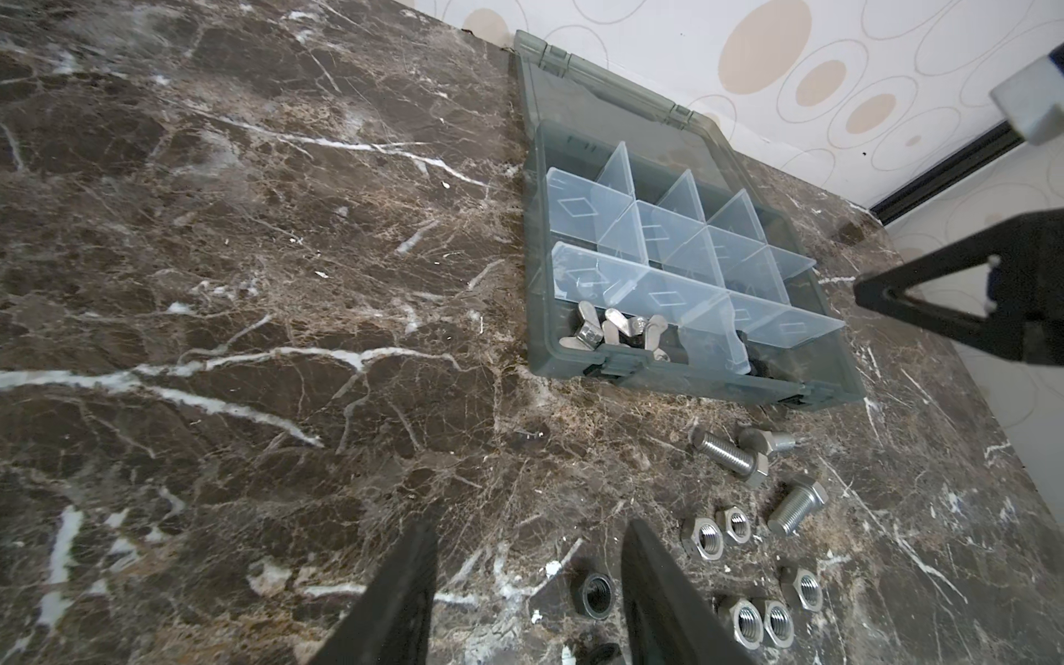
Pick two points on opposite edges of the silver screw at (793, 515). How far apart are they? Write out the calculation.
True size ≈ 5.0 cm
Endpoints: (782, 535), (816, 480)
Apparent size = √((816 − 782)² + (535 − 480)²) = 65 px
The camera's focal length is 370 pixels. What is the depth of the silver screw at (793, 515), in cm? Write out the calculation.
Distance = focal length × true size ÷ apparent size = 370 × 5.0 ÷ 65 = 28.5 cm
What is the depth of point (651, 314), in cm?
31.3
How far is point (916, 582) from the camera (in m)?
0.316
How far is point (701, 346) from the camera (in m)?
0.300
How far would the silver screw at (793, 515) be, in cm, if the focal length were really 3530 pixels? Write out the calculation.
Distance = focal length × true size ÷ apparent size = 3530 × 5.0 ÷ 65 = 271.5 cm
